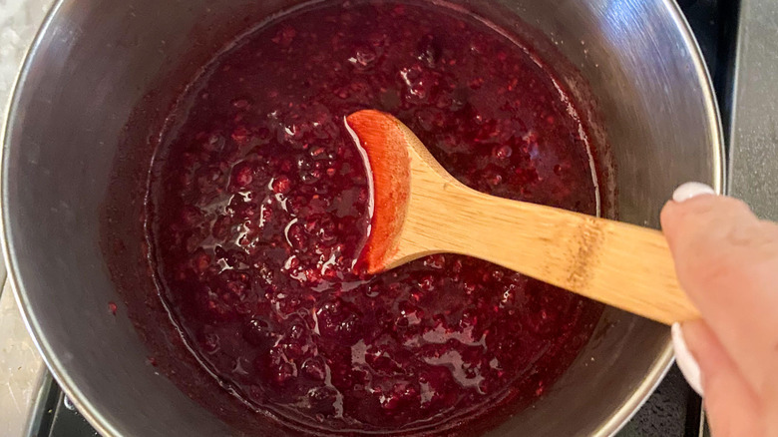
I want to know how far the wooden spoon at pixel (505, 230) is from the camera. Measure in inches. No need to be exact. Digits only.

12

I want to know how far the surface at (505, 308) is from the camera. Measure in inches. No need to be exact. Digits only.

15

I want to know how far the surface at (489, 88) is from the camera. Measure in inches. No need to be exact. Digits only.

15

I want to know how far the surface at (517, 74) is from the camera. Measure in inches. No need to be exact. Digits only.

16

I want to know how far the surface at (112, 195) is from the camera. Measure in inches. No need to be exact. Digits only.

15

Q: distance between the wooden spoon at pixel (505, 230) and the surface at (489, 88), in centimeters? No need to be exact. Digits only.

11

